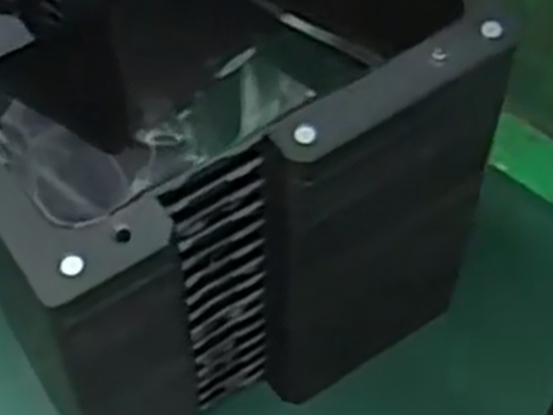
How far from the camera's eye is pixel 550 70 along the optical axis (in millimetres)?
592

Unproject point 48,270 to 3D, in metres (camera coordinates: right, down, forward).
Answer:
(-0.064, 0.018, 0.297)

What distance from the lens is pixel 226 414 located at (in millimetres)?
469

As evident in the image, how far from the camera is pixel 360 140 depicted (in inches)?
13.04

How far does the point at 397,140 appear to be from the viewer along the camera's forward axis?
349 mm

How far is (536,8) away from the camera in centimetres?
62.0

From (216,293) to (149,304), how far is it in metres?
0.07

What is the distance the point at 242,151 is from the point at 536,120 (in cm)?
28.3

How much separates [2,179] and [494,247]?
0.894 ft

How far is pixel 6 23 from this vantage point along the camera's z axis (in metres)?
0.35

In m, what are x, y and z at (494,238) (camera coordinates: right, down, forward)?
(0.107, 0.015, 0.513)

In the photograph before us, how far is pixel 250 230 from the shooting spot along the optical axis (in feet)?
1.19

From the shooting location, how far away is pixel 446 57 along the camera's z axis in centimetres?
34.1

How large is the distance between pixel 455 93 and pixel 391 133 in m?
0.03

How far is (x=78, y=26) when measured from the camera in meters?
0.46

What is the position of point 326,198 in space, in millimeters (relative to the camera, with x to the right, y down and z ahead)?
(17, -3, 344)
